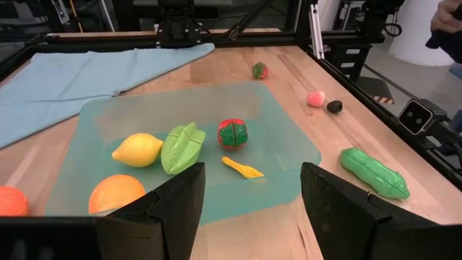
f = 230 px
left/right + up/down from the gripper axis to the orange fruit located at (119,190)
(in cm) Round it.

left by 12 and down by 7

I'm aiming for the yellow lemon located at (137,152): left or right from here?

left

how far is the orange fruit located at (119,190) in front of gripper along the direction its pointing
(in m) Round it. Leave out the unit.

0.09

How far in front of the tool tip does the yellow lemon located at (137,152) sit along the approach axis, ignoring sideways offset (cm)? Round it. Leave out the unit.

16

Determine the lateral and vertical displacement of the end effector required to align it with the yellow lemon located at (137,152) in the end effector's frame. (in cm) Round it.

left by 13 and down by 6

